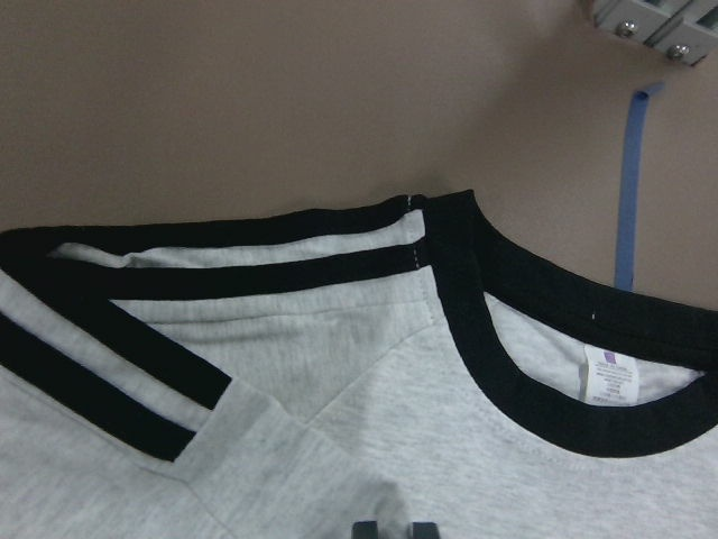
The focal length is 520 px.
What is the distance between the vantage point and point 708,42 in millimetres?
266

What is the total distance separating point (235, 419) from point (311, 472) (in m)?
0.03

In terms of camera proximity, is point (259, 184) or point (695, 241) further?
point (695, 241)

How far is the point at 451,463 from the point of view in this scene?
0.20m

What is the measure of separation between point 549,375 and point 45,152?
0.22 m

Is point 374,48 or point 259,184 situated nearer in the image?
point 259,184

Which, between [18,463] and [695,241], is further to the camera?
[695,241]

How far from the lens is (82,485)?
0.17 metres

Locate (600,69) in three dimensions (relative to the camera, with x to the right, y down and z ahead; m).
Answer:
(0.126, -0.106, 0.272)

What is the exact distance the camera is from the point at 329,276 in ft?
0.68

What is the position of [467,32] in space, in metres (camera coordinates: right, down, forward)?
(0.053, -0.118, 0.257)

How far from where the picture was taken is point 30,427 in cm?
17.3

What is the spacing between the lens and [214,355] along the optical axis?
191 mm

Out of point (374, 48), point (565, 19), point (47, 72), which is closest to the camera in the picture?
point (47, 72)

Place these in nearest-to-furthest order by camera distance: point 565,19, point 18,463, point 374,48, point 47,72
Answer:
point 18,463
point 47,72
point 374,48
point 565,19

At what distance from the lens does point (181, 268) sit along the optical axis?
194 millimetres

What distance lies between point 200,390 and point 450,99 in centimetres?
16.8

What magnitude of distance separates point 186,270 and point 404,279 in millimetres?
85

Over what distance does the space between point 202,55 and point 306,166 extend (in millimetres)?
64

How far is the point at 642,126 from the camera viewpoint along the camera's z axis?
269mm

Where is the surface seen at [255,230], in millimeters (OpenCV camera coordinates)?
(-41, -16, 205)

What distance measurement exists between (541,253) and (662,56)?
146mm

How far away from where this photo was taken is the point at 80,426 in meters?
0.18
